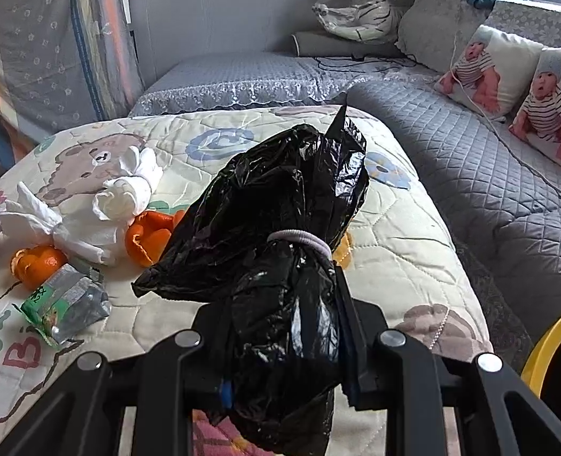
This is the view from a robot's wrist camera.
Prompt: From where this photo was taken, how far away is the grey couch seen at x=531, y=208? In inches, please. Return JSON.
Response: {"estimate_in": 20}

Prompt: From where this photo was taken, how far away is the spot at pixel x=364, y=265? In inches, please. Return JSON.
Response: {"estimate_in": 10}

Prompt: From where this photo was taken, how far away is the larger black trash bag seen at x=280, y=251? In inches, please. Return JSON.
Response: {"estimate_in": 4}

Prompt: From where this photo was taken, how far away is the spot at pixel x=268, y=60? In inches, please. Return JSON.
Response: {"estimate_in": 69}

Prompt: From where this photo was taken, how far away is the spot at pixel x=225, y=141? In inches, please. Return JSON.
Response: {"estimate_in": 19}

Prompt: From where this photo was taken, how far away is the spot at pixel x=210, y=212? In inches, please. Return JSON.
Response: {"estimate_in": 6}

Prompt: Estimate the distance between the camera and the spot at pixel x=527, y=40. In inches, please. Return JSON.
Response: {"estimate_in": 32}

